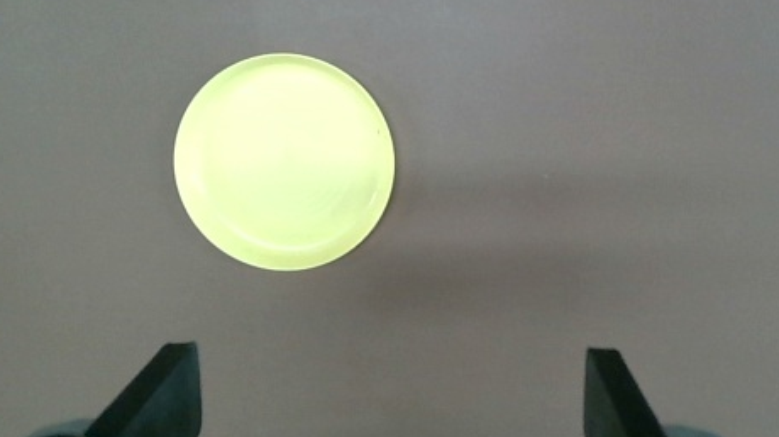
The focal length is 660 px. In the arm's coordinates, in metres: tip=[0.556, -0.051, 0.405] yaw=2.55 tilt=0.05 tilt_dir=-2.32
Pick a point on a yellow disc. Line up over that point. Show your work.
Yellow disc: pixel (285, 154)
Spot straight below the gripper: (420, 161)
Offset right in the image ≈ -0.116 m
Offset up in the image ≈ 0.008 m
Image right, in the arm's axes = (cos(yaw), sin(yaw)) = (cos(2.55), sin(2.55)) = (-0.830, 0.558)
Image up, in the arm's axes = (-sin(yaw), cos(yaw)) = (-0.558, -0.830)
Move = offset right · image right + offset up · image up = -0.116 · (-0.830, 0.558) + 0.008 · (-0.558, -0.830) = (0.092, -0.071) m
New position = tip + move = (0.556, -0.051) + (0.092, -0.071) = (0.648, -0.122) m
Length of the move = √(0.092² + (-0.071)²) = 0.116 m
Already lined up (within 0.02 m)? 0.116 ≥ 0.02, so no
